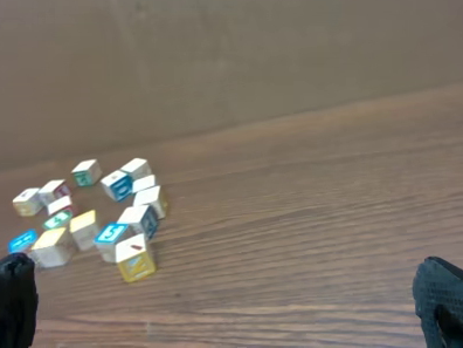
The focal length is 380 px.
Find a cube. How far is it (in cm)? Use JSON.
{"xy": [137, 266], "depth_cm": 37.6}
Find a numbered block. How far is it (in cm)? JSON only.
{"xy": [54, 248], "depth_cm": 43.1}
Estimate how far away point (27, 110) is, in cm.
75.5
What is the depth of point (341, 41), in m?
0.57
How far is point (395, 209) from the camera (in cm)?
36.6
